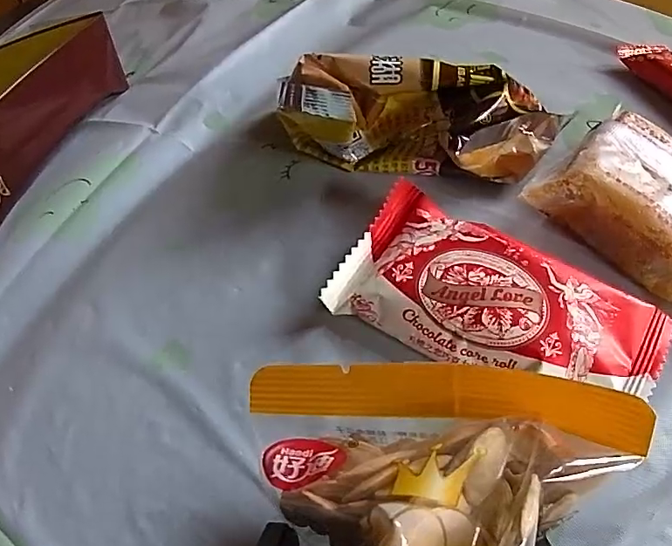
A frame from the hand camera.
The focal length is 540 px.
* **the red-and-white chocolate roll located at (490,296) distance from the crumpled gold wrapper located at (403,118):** 2.9 in
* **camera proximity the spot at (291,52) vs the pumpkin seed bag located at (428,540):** the pumpkin seed bag located at (428,540)
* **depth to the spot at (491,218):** 6.8 in
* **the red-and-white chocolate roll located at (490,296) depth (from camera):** 5.3 in
